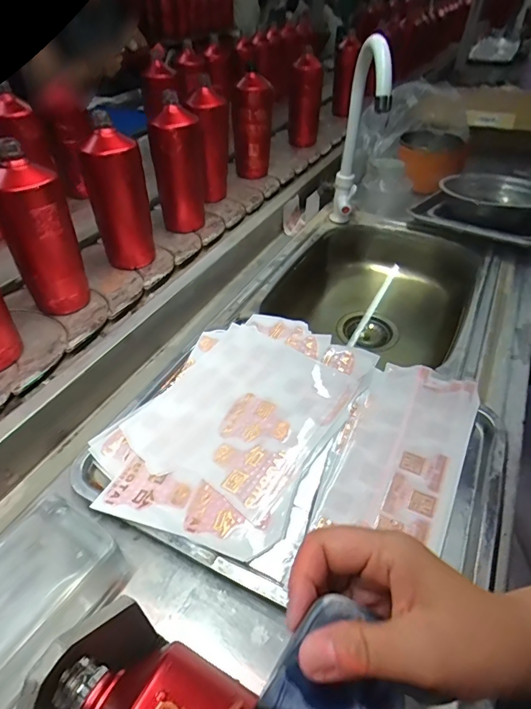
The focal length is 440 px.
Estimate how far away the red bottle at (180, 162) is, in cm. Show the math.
Opposite edges: (170, 90), (182, 233)
Physical size ≈ 24.4 cm
Size in the image = √((182 - 170)² + (233 - 90)²) = 144 px
Depth = focal length × physical size / size in the image = 440 × 24.4 / 144 = 74.6 cm
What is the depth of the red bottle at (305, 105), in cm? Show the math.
Opposite edges: (309, 51), (300, 148)
Physical size ≈ 24.0 cm
Size in the image = √((309 - 300)² + (148 - 51)²) = 97 px
Depth = focal length × physical size / size in the image = 440 × 24.0 / 97 = 108.9 cm
